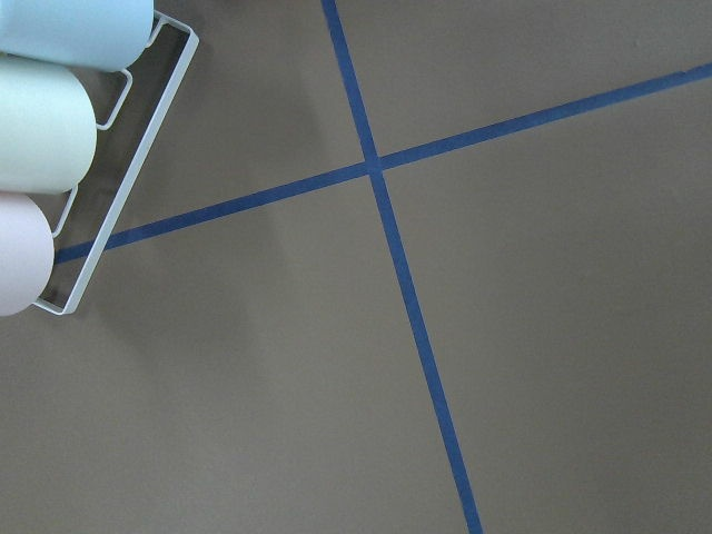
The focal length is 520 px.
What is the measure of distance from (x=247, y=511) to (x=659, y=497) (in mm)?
304

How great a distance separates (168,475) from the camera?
15.27 inches

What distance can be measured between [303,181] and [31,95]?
17.5 cm

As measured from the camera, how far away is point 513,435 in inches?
14.96

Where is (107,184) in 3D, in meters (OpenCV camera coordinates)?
(-0.186, -0.064, 0.386)

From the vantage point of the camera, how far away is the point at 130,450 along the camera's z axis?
1.275ft

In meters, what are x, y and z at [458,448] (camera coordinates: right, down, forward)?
(0.075, 0.132, 0.381)

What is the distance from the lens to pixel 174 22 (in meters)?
0.374

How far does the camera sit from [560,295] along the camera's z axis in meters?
0.378

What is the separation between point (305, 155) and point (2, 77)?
188 mm

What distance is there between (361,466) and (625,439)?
0.195 meters

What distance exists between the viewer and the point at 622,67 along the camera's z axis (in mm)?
376

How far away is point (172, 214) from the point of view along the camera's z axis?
1.268 ft

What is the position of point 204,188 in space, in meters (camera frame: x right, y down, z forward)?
(-0.113, -0.061, 0.386)

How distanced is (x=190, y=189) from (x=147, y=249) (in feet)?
0.182

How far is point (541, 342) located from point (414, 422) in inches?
4.33

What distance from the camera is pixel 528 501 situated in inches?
14.96

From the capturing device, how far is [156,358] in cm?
38.8
